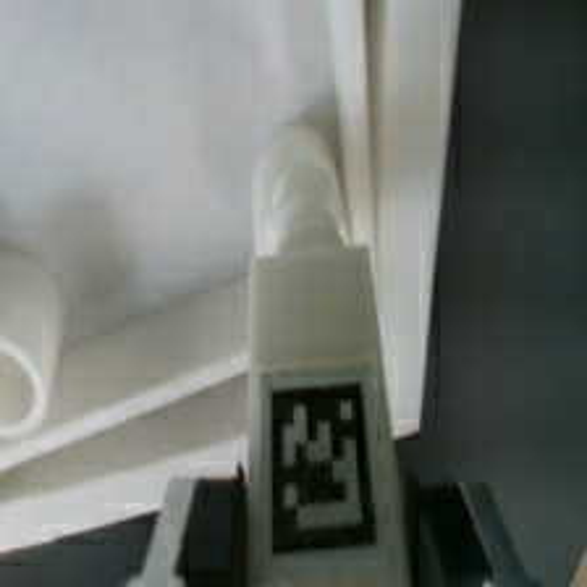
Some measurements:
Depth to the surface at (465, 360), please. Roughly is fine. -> 22 cm
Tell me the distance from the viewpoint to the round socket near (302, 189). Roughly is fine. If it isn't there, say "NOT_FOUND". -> 11 cm
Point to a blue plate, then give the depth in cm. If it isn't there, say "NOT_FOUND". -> NOT_FOUND
